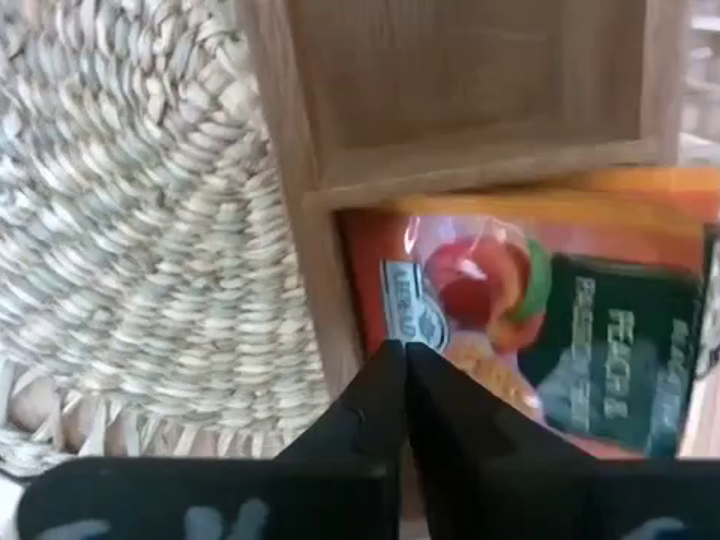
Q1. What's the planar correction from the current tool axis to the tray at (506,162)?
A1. Right by 2.0cm, up by 4.1cm.

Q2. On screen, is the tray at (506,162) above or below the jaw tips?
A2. Above.

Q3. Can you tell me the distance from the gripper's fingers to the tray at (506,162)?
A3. Approximately 4.7cm.

